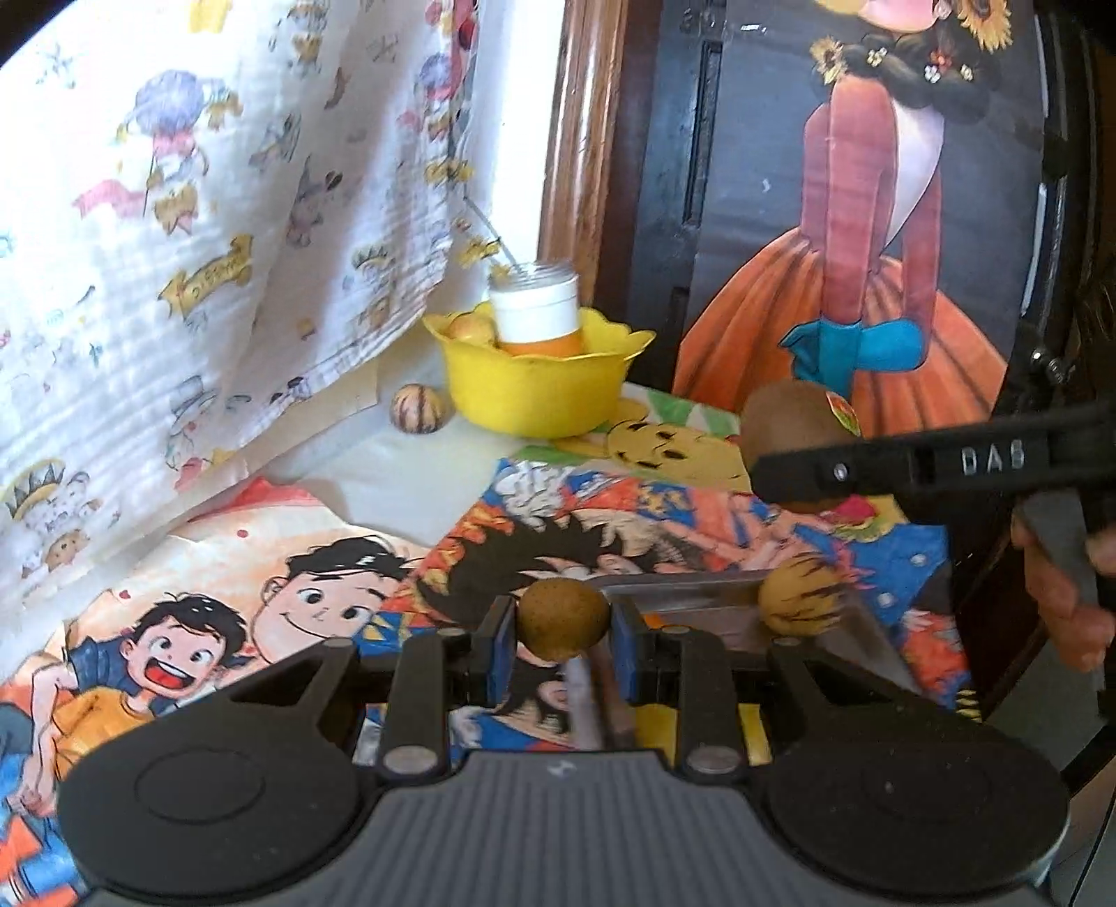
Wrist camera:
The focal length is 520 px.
(1) Moving straight at a fixed speed, which of the white-and-orange jar or the small round brown fruit near <561, 618> would take the camera more seconds to touch?
[a] the white-and-orange jar
[b] the small round brown fruit
Solution: [a]
(2) If the image is read out row by row starting from the top, is the white-and-orange jar reached before the striped yellow fruit near <799, 603>?
[a] yes
[b] no
Solution: [a]
